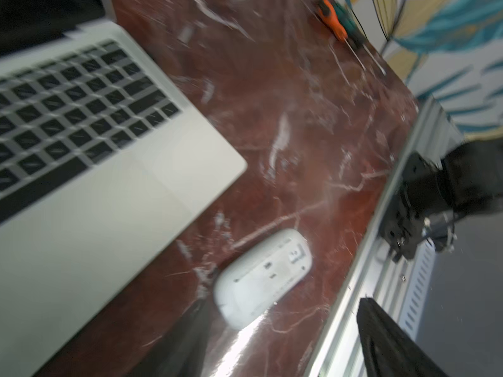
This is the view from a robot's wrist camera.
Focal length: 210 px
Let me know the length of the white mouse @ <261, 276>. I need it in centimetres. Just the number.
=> 11.0
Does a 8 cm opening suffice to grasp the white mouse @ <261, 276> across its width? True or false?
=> True
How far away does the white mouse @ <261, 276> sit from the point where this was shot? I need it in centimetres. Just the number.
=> 21.2
